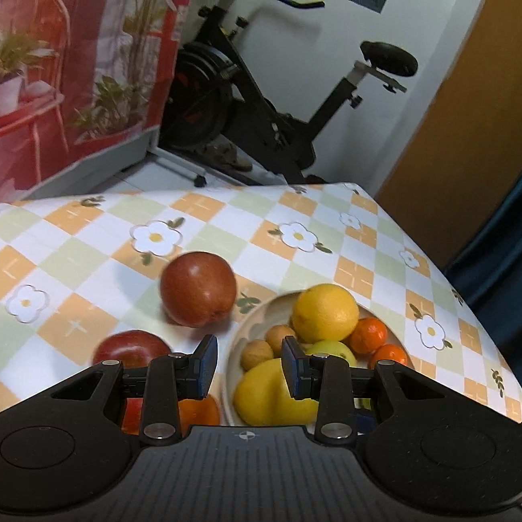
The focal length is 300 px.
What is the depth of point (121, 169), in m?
1.099
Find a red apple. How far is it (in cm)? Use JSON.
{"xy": [134, 348], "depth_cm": 17.2}
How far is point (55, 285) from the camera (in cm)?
24.0
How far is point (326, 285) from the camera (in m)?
0.262
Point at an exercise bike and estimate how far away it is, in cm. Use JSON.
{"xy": [203, 109], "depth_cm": 109.8}
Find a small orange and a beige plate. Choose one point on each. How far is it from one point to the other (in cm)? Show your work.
Small orange: at (368, 336), depth ~ 25.8 cm
Beige plate: at (272, 312), depth ~ 27.0 cm
Difference across the image ~ 9.2 cm
Depth difference = 27.0 - 25.8 = 1.2 cm
Straight-line distance = sqrt(difference across the image**2 + depth difference**2) = sqrt(9.2**2 + 1.2**2) = 9.3 cm
